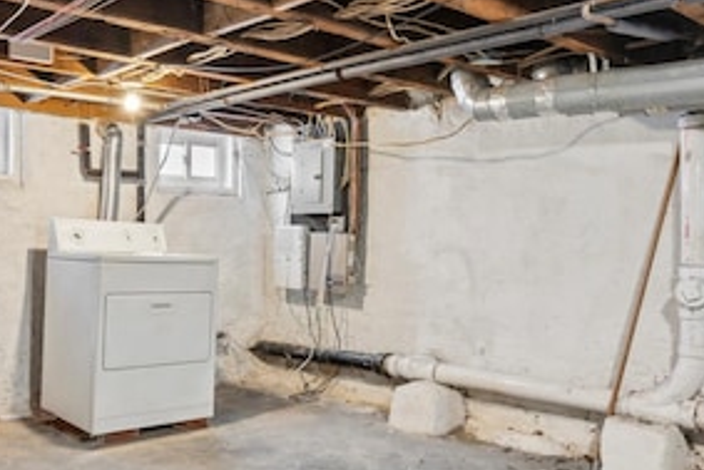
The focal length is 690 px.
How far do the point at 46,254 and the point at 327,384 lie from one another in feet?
6.81

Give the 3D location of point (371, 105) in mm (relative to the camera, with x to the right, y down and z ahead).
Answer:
(84, -807, 4387)

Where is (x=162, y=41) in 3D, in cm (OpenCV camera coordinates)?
(-82, -83, 283)

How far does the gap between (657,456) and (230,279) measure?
9.58ft

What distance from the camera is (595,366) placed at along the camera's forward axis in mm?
3686

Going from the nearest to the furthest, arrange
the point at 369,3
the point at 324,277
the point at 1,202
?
the point at 369,3 → the point at 1,202 → the point at 324,277

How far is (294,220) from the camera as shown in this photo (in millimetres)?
4730

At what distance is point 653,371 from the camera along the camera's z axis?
355 centimetres

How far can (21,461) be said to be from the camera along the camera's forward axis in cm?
306

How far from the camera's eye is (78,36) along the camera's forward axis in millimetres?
2873

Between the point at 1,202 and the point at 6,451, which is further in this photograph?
the point at 1,202

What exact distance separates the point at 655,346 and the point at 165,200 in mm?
2993

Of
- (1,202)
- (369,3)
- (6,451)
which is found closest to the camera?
(369,3)

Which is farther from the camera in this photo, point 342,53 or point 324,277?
point 324,277

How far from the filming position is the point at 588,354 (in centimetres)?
371

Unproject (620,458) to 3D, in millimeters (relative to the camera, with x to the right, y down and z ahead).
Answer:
(1128, 979, 3303)

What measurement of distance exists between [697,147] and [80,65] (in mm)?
2842

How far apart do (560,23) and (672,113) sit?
47.7 inches

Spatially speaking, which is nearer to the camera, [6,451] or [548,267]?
[6,451]

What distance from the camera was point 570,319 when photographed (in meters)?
3.77

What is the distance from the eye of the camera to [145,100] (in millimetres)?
3954

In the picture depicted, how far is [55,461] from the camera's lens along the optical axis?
3.10 m

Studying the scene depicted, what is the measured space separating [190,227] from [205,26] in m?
2.33
